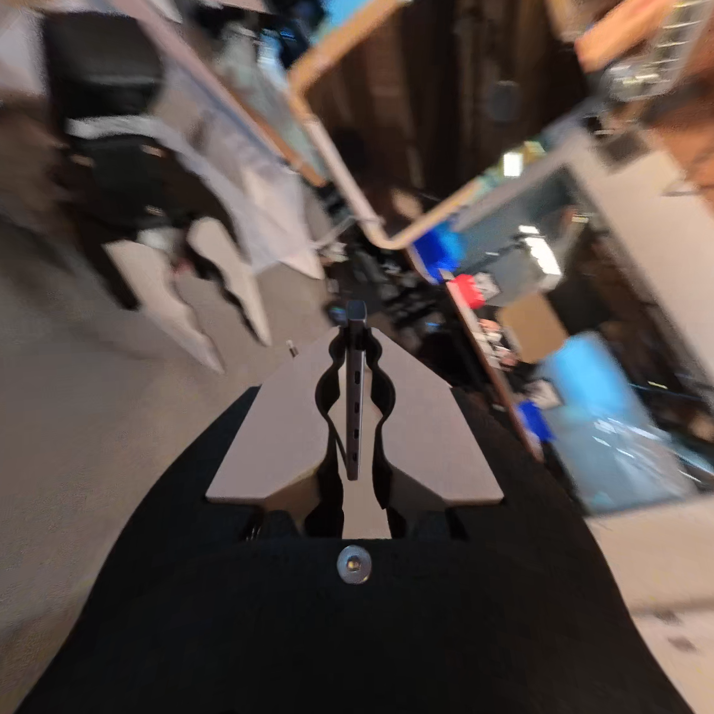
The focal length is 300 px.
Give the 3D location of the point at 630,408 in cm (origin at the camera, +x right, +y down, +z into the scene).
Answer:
(287.1, 54.4, 314.1)

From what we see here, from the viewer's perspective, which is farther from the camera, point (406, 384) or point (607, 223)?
point (607, 223)

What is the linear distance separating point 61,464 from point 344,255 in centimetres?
78.6

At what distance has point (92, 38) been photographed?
0.12 meters

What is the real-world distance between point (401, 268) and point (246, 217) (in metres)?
1.75

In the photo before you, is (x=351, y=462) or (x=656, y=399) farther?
(x=656, y=399)

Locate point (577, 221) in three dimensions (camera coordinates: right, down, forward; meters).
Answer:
(2.548, -1.568, 3.464)

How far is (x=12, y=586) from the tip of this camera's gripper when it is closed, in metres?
0.23

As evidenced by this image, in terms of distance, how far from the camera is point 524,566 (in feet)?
0.17

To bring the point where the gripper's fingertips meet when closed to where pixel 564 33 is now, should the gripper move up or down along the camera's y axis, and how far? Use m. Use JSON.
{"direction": "up", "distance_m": 0.519}

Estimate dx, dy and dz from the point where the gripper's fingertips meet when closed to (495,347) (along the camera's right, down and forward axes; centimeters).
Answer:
(83.5, -4.1, 165.3)

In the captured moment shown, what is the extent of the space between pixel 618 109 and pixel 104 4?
174.51 inches

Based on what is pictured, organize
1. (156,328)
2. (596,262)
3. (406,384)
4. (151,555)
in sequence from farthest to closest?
(596,262) > (156,328) > (406,384) > (151,555)

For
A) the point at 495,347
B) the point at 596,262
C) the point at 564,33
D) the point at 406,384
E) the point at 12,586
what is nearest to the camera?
the point at 406,384

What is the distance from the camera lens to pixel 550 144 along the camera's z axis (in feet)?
11.29

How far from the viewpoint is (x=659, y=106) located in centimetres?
294.8

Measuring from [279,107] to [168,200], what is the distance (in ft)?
2.75

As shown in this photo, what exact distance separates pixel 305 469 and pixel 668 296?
429.1 cm

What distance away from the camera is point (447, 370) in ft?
6.16

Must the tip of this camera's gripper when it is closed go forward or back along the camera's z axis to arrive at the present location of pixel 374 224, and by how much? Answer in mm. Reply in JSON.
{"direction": "forward", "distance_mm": 428}

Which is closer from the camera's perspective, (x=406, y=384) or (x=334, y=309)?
(x=406, y=384)

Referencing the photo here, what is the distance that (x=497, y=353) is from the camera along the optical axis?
182.7cm

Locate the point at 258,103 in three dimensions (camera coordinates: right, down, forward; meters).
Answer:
(-0.226, -0.581, 0.687)

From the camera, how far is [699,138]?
2824 mm

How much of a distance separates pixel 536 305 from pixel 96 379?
1787 mm

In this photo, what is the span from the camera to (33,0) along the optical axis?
1.052ft

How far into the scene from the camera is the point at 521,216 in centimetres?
365.2
